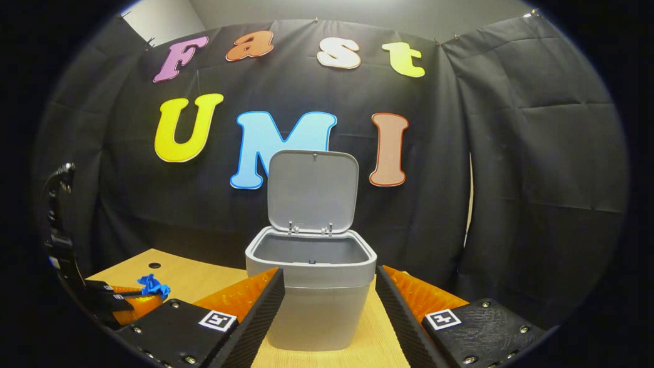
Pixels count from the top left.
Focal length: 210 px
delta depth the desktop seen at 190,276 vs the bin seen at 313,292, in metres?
0.253

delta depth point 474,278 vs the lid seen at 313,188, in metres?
0.125

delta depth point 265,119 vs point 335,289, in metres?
0.361

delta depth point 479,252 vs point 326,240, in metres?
0.115

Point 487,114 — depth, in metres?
0.549

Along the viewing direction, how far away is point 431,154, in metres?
0.720

